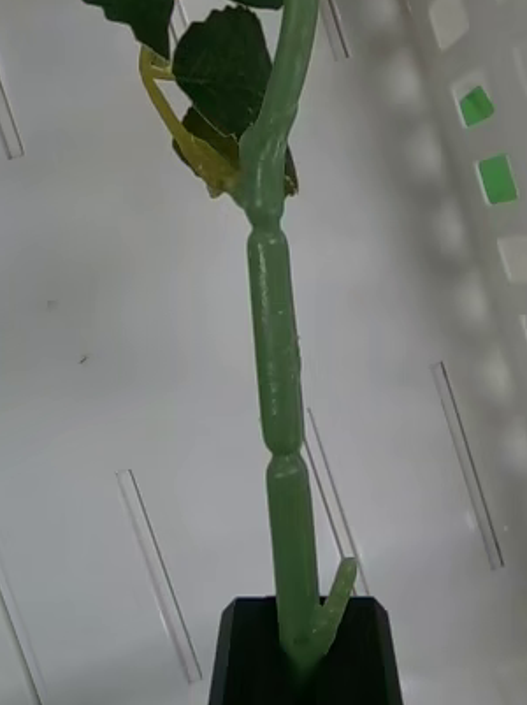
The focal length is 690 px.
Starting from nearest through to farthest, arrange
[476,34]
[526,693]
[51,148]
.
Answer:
[476,34]
[51,148]
[526,693]

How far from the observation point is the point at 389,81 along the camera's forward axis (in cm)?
21.1

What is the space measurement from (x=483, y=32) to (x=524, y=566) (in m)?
0.170

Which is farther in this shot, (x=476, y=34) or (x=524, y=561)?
(x=524, y=561)

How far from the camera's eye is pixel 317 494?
0.228m

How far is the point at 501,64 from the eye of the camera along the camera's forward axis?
0.565ft

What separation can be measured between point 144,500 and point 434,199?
133 mm

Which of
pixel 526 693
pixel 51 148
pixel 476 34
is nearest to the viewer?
pixel 476 34

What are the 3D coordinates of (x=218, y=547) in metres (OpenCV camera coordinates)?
(-0.014, 0.061, 0.228)

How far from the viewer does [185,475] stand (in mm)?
224

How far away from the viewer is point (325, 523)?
22.9cm

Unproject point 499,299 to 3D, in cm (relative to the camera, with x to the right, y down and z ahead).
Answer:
(7.5, -1.7, 21.7)

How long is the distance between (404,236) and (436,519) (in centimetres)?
9.3

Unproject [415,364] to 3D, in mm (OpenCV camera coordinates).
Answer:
(49, 4, 224)

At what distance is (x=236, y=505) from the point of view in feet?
0.743

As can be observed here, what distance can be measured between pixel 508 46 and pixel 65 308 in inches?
5.80

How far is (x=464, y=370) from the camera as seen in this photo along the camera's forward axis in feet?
0.742

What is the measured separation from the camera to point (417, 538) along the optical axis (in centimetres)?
23.2

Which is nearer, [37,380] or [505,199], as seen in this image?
[505,199]

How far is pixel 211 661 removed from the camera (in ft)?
0.766

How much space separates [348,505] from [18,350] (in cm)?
11.5

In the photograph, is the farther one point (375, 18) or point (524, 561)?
point (524, 561)

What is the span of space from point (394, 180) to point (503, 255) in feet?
0.136
